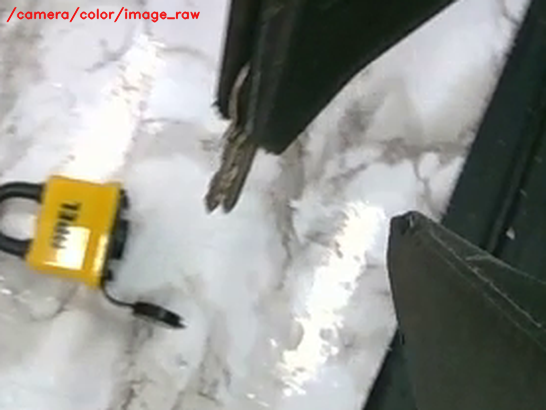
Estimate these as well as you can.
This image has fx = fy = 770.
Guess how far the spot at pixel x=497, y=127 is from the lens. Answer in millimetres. 443
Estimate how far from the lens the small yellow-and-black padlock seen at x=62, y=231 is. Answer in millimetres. 337
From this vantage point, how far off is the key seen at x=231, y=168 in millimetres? 188
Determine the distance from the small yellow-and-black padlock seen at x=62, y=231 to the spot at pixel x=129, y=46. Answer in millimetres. 113
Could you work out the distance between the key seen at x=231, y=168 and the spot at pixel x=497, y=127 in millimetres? 291
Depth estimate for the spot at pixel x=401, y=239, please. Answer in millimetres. 146
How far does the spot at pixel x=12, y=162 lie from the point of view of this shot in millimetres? 365
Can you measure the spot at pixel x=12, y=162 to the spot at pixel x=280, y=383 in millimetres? 166
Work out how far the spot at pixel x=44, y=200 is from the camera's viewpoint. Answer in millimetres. 340
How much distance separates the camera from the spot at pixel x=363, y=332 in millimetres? 391
